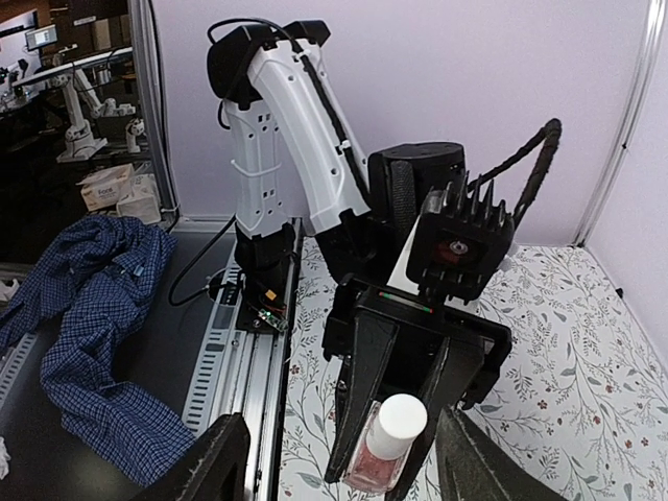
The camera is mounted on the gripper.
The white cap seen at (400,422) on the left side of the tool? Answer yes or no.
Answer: No
